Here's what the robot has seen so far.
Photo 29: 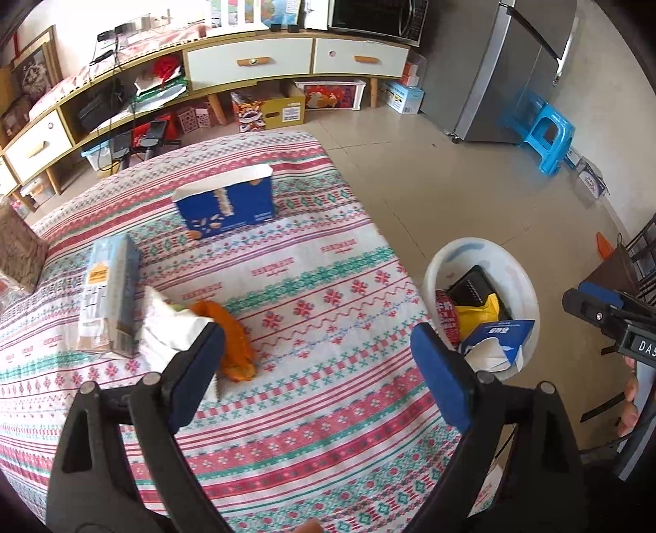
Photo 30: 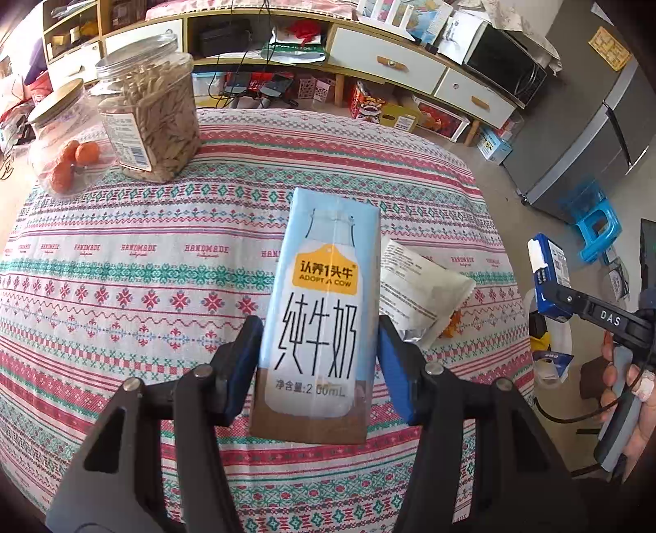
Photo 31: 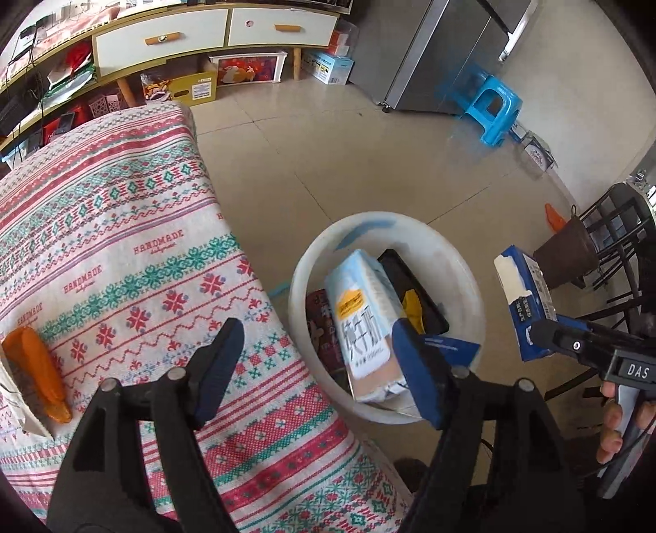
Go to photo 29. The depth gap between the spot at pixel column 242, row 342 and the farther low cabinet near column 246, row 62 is 19.9 inches.
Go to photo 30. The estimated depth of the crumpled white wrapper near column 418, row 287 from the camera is 8.0 inches.
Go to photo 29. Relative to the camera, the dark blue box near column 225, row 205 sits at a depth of 8.6 inches.
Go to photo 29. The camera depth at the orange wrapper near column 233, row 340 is 7.0 inches.
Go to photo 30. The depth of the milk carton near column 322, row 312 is 3.8 inches.
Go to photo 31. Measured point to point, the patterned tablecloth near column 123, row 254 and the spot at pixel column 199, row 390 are 5.3 inches apart.
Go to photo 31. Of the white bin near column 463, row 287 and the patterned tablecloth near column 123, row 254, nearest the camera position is the patterned tablecloth.
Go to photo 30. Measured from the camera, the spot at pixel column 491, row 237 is 12.5 inches away.
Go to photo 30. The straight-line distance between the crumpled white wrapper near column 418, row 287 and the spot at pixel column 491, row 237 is 8.7 inches.
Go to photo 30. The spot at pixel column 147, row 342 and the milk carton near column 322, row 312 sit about 6.2 inches from each other.
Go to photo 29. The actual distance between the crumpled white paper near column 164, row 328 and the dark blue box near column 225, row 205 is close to 4.8 inches.
